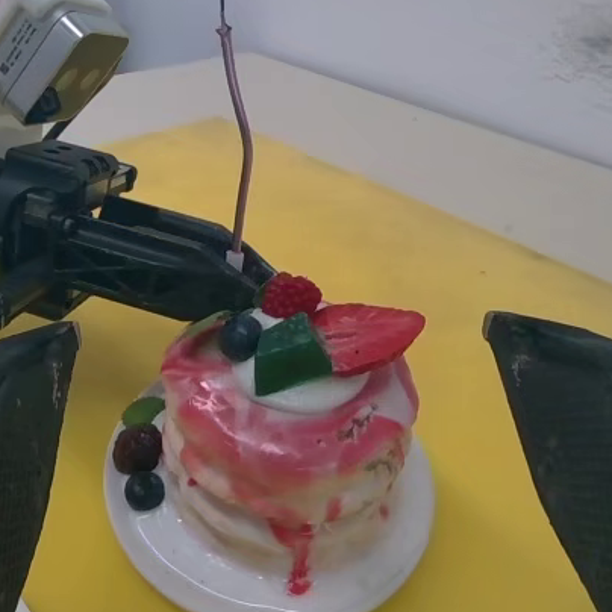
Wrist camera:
The white plate at x=237, y=596 and the cake at x=290, y=394 are 7.2cm apart.
Measured from the camera, the cake is 17.4cm away.
Width-wise, the cake comes in at 7.9cm.
